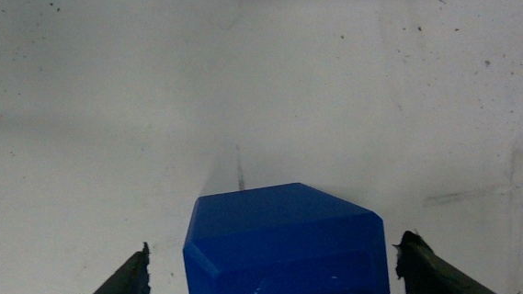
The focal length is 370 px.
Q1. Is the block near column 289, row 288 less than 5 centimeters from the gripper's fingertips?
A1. yep

